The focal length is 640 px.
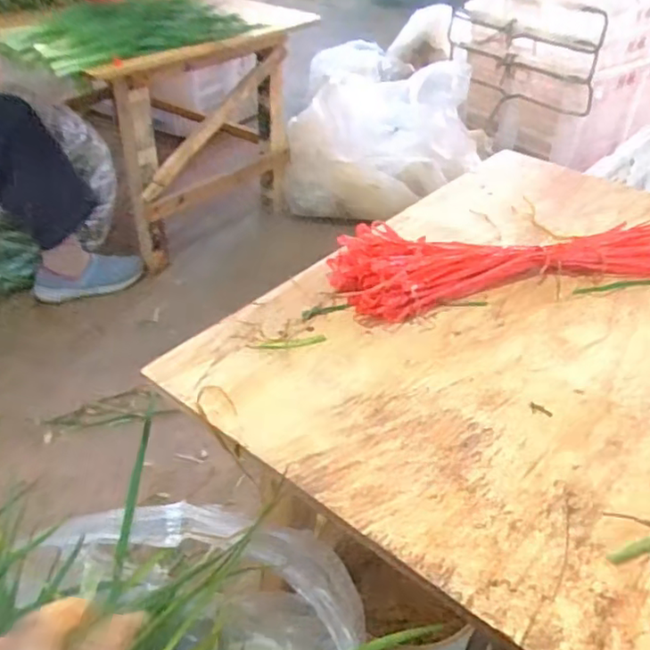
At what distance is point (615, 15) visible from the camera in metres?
1.526

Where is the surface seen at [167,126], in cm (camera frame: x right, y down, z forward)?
(-50.2, -63.2, 202.7)

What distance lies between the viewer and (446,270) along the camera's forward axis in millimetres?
589

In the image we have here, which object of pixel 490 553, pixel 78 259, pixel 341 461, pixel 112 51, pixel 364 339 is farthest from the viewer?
pixel 78 259

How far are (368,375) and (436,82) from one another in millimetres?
1208

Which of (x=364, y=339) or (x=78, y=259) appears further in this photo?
(x=78, y=259)

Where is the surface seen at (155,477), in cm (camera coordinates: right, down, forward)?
(-28.0, 25.2, 105.0)

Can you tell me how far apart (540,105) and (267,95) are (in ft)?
2.461

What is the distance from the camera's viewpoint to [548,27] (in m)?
1.599

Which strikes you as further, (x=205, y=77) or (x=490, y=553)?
(x=205, y=77)

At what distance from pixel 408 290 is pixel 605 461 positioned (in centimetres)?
21.0

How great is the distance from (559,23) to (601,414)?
1421 millimetres

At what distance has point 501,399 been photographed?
486mm

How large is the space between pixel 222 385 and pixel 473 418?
192 millimetres

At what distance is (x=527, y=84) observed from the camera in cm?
171.5

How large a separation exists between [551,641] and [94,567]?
32.9cm

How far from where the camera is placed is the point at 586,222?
2.326 ft

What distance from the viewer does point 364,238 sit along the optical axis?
0.608 meters

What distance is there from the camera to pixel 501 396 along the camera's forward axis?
1.602ft

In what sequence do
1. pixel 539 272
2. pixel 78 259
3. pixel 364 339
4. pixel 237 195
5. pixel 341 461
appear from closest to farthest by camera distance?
pixel 341 461, pixel 364 339, pixel 539 272, pixel 78 259, pixel 237 195

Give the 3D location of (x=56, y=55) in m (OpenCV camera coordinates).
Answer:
(-0.462, -0.464, 1.100)

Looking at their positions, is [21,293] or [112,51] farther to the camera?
[21,293]

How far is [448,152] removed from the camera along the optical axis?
60.84 inches
